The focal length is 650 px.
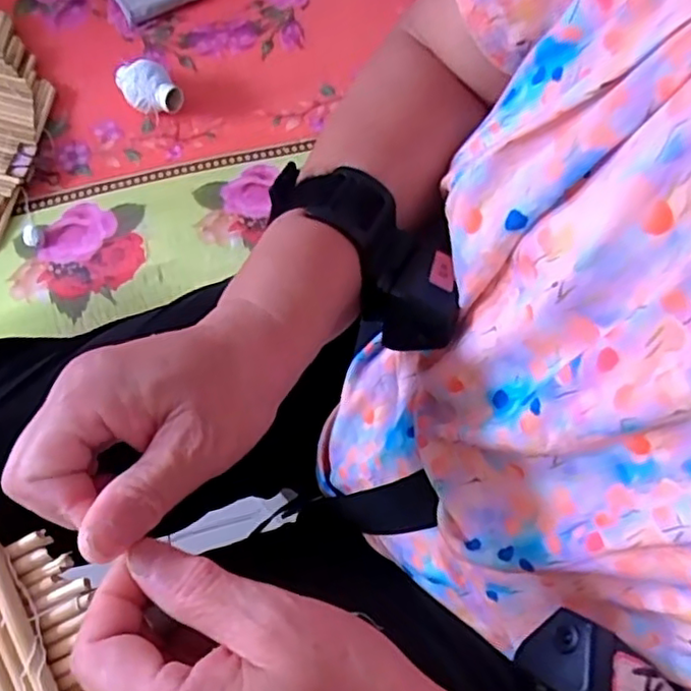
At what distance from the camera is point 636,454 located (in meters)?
0.256

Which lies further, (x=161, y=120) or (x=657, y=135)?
(x=161, y=120)

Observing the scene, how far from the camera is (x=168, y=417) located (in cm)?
22.3

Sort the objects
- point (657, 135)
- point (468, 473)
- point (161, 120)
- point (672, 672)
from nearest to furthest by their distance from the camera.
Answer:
point (657, 135), point (672, 672), point (468, 473), point (161, 120)

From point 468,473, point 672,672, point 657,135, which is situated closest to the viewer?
point 657,135

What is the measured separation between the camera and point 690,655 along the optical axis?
0.243 m

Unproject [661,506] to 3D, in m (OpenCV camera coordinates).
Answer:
(0.106, 0.057, 0.241)

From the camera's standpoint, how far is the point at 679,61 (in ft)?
0.704

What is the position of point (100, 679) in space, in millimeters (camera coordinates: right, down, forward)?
(-73, 99, 177)

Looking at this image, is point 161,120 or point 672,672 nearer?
point 672,672

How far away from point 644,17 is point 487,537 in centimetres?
20.6

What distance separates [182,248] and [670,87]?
0.581 m

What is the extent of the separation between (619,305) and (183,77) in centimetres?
76.2

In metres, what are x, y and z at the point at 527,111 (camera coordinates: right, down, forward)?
(0.073, -0.097, 0.298)

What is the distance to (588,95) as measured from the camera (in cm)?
24.0

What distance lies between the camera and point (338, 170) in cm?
31.4

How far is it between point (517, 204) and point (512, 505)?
0.421 ft

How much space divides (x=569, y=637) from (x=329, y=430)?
184mm

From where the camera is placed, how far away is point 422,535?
0.351 m

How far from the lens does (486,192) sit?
279 millimetres

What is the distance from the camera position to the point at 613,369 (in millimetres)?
241

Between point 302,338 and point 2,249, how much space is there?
2.055ft

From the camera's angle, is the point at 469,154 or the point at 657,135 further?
the point at 469,154
